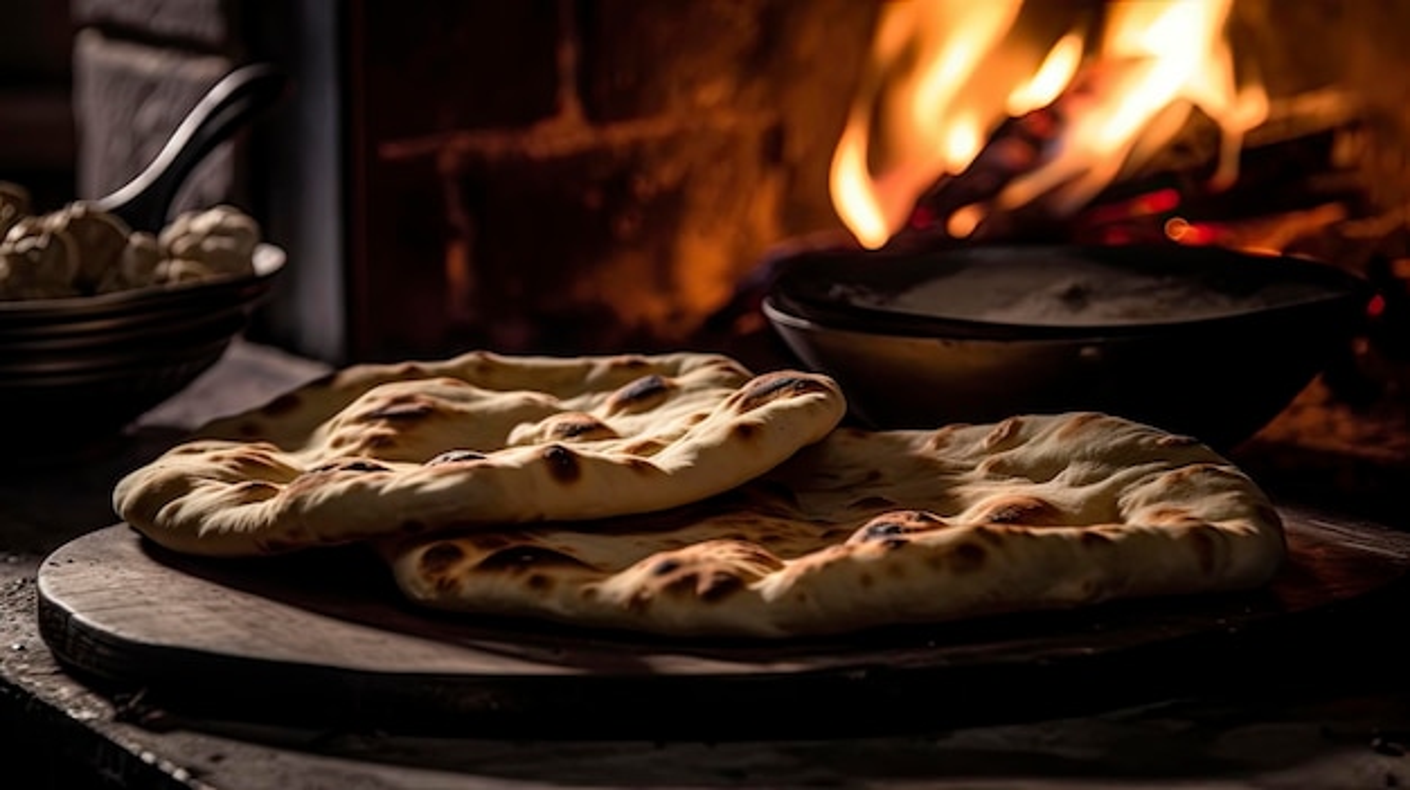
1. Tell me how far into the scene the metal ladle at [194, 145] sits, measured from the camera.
53.8 inches
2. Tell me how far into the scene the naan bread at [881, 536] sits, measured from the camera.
39.5 inches
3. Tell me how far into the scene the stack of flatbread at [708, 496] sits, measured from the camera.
41.2 inches
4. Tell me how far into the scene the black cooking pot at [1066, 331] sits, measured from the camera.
45.8 inches
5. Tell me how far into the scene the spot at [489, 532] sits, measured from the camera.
40.2 inches
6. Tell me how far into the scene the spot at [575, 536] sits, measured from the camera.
40.4 inches
